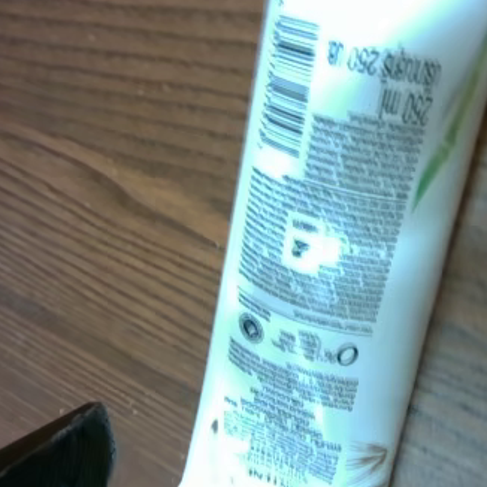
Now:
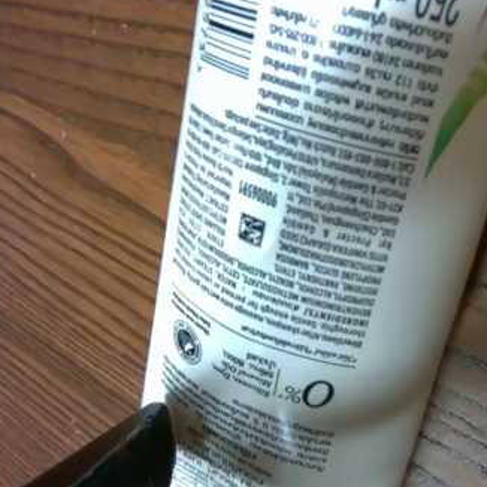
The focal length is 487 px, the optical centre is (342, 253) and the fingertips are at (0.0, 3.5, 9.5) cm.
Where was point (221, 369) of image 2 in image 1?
[279, 345]
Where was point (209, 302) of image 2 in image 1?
[270, 299]
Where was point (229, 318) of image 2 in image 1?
[285, 309]
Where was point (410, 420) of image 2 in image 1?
[408, 372]
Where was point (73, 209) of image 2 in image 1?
[126, 232]
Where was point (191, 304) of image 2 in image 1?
[255, 301]
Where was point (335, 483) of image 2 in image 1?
[360, 418]
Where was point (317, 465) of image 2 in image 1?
[347, 406]
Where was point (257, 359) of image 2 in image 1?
[305, 335]
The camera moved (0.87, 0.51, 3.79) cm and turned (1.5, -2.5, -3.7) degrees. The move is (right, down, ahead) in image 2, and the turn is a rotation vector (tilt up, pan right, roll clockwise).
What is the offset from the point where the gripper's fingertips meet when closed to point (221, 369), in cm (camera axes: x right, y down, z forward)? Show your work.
Match in image 1: (279, 345)
Lens distortion: small
Corrected for the turn = (279, 345) rotated by (-1.5, 2.5, 3.7) degrees = (294, 354)
Parallax in x = 294 - 221 = 73 px
Pixels from centre = 294 - 342 = -48 px
Depth = (focal length · move right - pixels from centre · move ahead) / parallax = (487 · 0.87 - (-48) · 3.79) / 73 = (423.69 - (-181.92)) / 73 = 605.61 / 73 = 8.3 cm
Right of the camera = (x - centre x) · depth / focal length = (221 - 342) · 8.3 / 487 = -2.1 cm
Down from the camera = (y - centre y) · depth / focal length = (369 - 253) · 8.3 / 487 = 2.0 cm
Offset = (right, down, depth) - fingertips = (-2.1, 2.0, 8.3) - (0.0, 3.5, 9.5) = (-2.1, -1.5, -1.2) cm
Between the fingers? no
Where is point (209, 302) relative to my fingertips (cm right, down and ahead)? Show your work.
Match in image 1: (270, 299)
Lens distortion: small
Corrected for the turn = (270, 299) rotated by (-1.5, 2.5, 3.7) degrees = (288, 308)
Parallax in x = 288 - 209 = 79 px
Pixels from centre = 288 - 342 = -54 px
Depth = (focal length · move right - pixels from centre · move ahead) / parallax = (487 · 0.87 - (-54) · 3.79) / 79 = (423.69 - (-204.66)) / 79 = 628.35 / 79 = 8.0 cm
Right of the camera = (x - centre x) · depth / focal length = (209 - 342) · 8.0 / 487 = -2.2 cm
Down from the camera = (y - centre y) · depth / focal length = (302 - 253) · 8.0 / 487 = 0.8 cm
Offset = (right, down, depth) - fingertips = (-2.2, 0.8, 8.0) - (0.0, 3.5, 9.5) = (-2.2, -2.7, -1.5) cm
Between the fingers? no
